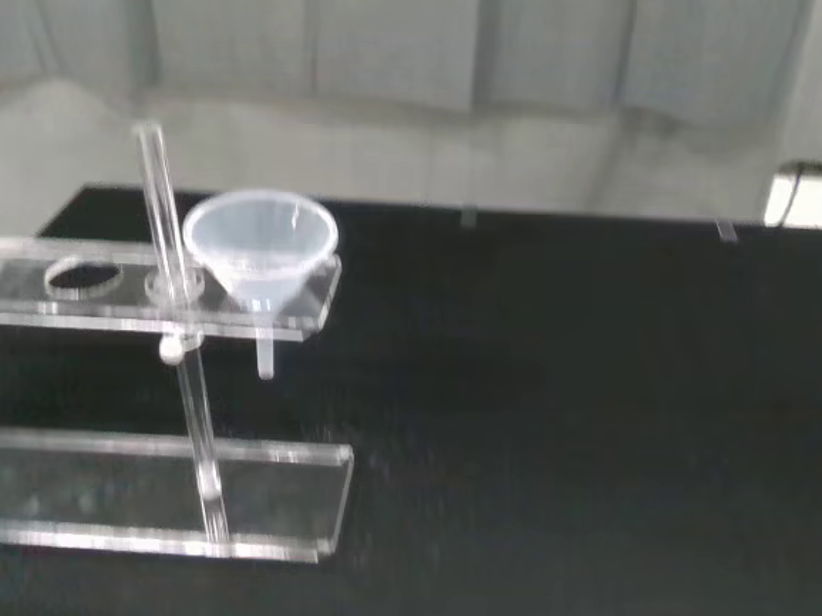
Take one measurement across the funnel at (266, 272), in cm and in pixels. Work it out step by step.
Actual size ≈ 7.3 cm
Opposite edges: (229, 294), (336, 232)
Size in the image = √((336 - 229)² + (294 - 232)²) = 124 px
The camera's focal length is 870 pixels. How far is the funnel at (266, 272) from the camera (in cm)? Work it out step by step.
Distance from the camera = focal length · actual size / size in the image = 870 · 7.3 / 124 = 51.2 cm
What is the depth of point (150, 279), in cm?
54.1
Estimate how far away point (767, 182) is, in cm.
140.1
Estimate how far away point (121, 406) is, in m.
0.72
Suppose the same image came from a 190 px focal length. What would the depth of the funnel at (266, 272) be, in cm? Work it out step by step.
Distance from the camera = focal length · actual size / size in the image = 190 · 7.3 / 124 = 11.2 cm
